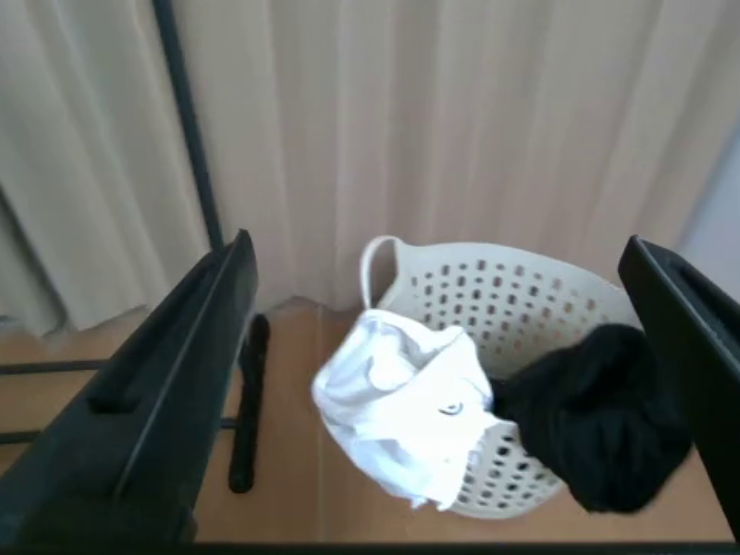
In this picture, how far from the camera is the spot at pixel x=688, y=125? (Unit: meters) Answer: I'd say 0.939 meters.
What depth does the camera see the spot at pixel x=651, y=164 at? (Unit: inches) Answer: The depth is 39.3 inches.
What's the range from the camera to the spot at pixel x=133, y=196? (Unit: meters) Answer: Around 0.935 meters.
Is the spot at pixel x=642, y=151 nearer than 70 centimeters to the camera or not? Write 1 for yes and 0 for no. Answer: 0
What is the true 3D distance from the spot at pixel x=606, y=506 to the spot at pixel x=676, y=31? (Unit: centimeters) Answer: I get 76.8 centimeters.
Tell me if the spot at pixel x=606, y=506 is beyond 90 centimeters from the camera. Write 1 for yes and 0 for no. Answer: 0
